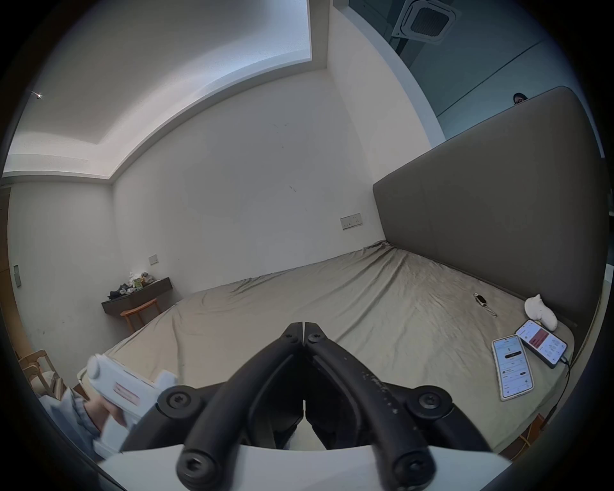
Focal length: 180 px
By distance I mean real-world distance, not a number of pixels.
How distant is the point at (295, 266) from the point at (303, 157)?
Straight line: 0.9m.
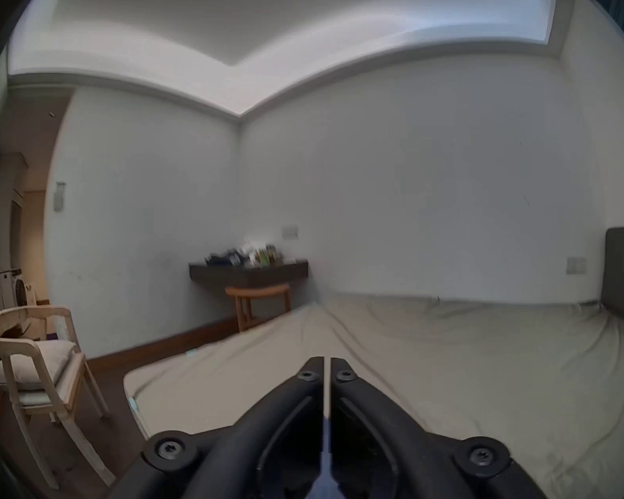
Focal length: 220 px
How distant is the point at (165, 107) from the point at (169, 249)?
Straight line: 1.5m.
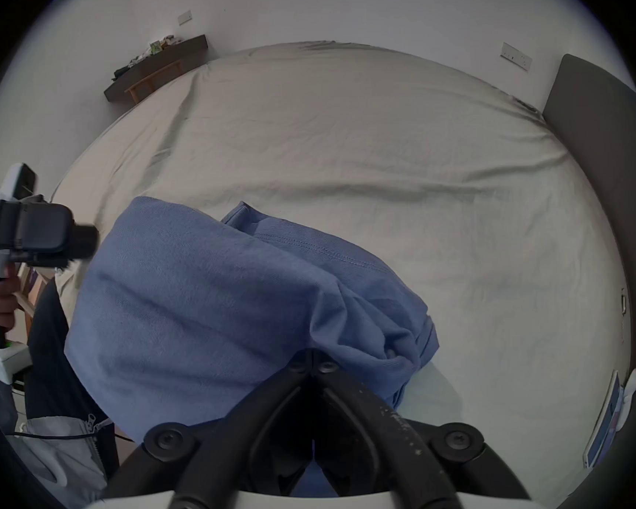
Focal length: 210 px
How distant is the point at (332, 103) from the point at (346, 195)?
Straight line: 0.2m.
